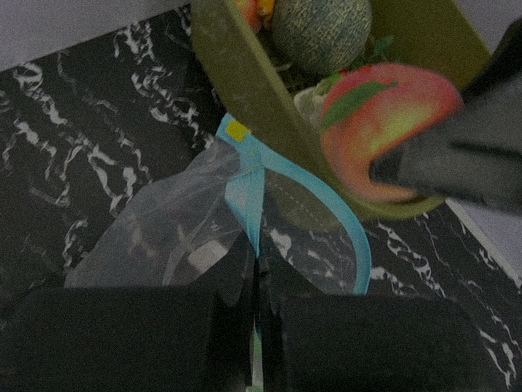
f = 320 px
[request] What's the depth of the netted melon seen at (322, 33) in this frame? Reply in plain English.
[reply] In this image, the depth of the netted melon seen at (322, 33) is roughly 34.9 centimetres.
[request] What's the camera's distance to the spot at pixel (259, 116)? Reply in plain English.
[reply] In camera coordinates, the spot at pixel (259, 116) has a depth of 30.6 centimetres.
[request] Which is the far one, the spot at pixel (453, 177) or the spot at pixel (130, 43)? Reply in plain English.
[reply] Comparing how far the spot at pixel (453, 177) and the spot at pixel (130, 43) are from the camera, the farther is the spot at pixel (130, 43).
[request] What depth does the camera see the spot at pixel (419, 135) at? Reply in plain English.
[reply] Measured from the camera, the spot at pixel (419, 135) is 14.2 centimetres away.
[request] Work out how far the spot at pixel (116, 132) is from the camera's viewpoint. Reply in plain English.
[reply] In camera coordinates, the spot at pixel (116, 132) has a depth of 37.8 centimetres.
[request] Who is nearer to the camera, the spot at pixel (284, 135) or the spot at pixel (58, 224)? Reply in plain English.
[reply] Between the spot at pixel (284, 135) and the spot at pixel (58, 224), the one closer to the camera is the spot at pixel (284, 135).
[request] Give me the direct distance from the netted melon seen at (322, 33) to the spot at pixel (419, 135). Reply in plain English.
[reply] The distance of the netted melon seen at (322, 33) from the spot at pixel (419, 135) is about 25.9 centimetres.
